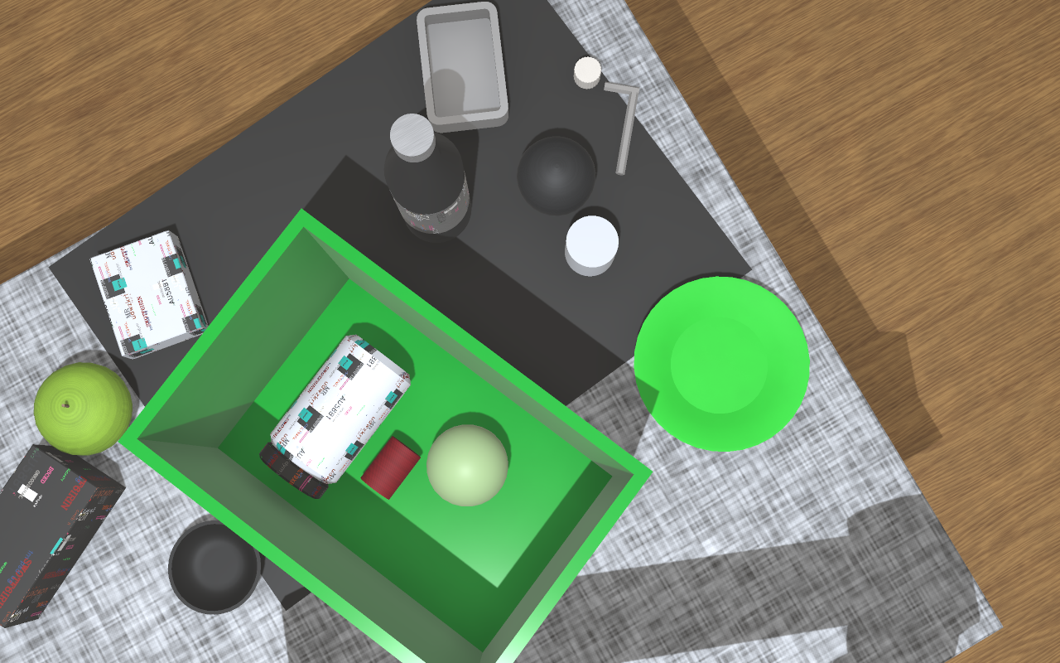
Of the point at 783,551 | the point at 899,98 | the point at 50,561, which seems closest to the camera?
the point at 50,561

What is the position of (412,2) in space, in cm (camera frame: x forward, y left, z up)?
(198.0, 18.7, 52.4)

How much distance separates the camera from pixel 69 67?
6.453 feet

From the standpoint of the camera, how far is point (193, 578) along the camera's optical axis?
3.392ft

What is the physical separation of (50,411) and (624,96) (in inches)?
21.57

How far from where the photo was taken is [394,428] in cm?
105.2

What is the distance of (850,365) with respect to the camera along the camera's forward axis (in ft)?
6.264

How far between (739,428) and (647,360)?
96 mm

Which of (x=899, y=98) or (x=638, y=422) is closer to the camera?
(x=638, y=422)

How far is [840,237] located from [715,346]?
947 mm

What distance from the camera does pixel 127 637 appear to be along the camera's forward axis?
3.395 feet

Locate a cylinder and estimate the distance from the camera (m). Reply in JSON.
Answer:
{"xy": [390, 467], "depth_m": 1.018}

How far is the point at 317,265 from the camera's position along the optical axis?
950 mm

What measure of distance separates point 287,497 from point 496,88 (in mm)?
396

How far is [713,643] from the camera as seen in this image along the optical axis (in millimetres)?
1034

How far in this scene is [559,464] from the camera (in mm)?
1048

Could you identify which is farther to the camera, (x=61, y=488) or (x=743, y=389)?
(x=743, y=389)

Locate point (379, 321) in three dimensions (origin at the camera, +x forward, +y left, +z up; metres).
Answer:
(1.063, 0.129, 0.008)

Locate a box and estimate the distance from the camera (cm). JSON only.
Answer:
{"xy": [149, 295], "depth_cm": 103.8}
